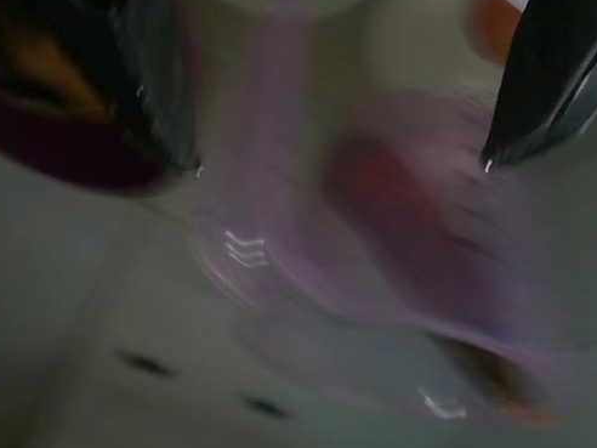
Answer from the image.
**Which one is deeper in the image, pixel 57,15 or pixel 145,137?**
pixel 145,137

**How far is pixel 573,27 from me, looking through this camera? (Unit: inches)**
approx. 2.8 inches

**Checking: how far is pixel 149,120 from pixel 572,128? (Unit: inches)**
approx. 2.9 inches

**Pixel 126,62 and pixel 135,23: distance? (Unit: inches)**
approx. 0.2 inches

